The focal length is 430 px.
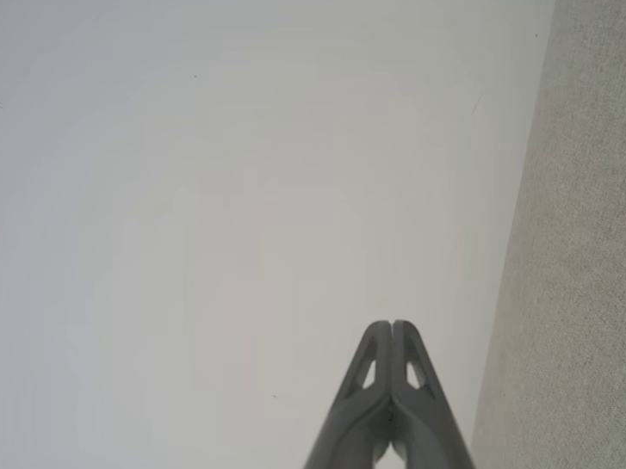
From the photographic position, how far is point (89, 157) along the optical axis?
1.888 feet

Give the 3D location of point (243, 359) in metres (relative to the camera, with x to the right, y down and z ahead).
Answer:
(-0.107, 0.195, 0.678)

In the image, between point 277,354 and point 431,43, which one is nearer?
point 431,43

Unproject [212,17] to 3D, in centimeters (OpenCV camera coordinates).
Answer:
(-11.0, -24.2, 51.0)

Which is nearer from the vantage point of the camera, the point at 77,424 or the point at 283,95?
the point at 283,95

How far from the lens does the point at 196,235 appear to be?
1.997ft

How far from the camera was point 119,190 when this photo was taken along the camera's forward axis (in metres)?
0.59

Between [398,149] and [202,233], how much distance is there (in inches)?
11.23

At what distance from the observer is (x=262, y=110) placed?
1.785 ft

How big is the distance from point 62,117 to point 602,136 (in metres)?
0.57

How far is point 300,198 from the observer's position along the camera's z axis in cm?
58.2

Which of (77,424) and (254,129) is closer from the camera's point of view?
(254,129)

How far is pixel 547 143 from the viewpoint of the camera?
300 millimetres

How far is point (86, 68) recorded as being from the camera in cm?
53.4

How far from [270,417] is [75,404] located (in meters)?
0.31

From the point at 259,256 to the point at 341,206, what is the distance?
136 mm

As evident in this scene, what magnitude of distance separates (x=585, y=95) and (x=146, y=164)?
0.50 meters

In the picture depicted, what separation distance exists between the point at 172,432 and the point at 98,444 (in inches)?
5.37

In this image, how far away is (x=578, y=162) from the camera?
240mm

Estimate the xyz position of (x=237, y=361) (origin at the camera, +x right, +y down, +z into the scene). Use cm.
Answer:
(-11.7, 20.0, 68.1)

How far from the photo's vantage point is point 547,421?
27.0 cm
